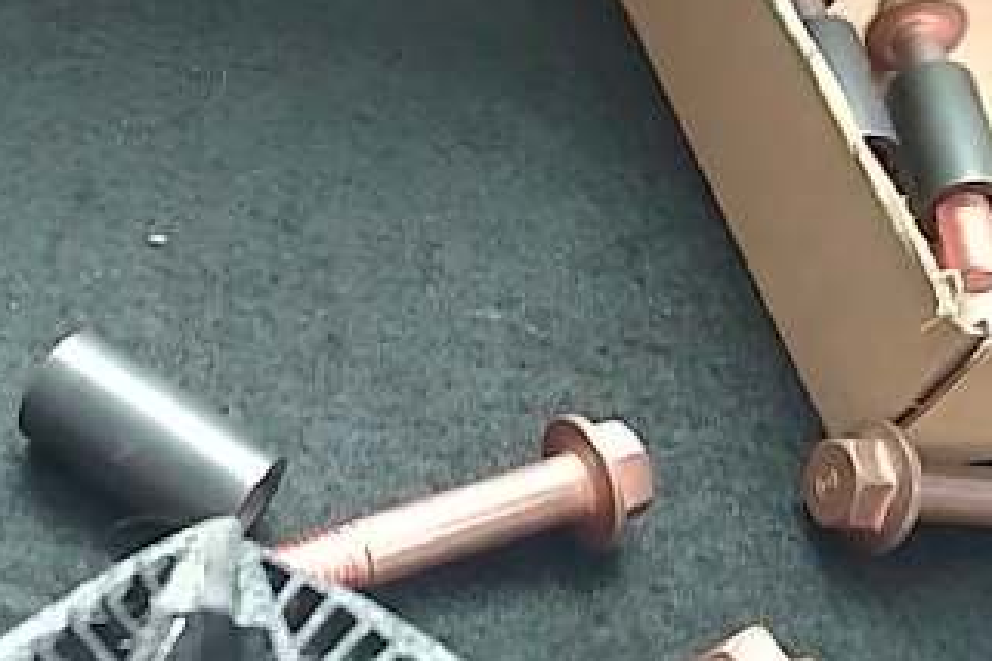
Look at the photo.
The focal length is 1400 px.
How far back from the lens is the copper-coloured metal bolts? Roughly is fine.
About 7 inches
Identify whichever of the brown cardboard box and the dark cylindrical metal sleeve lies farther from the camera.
The brown cardboard box
